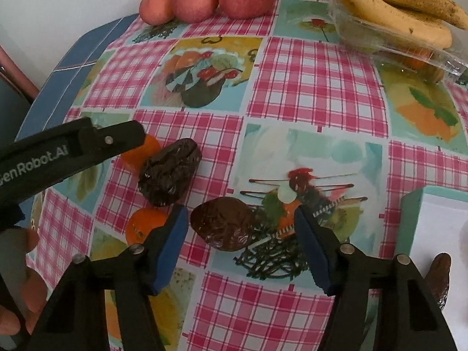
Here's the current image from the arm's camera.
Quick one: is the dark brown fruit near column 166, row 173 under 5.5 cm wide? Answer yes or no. Yes.
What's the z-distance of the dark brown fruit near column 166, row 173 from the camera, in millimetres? It's roughly 136 mm from the lens.
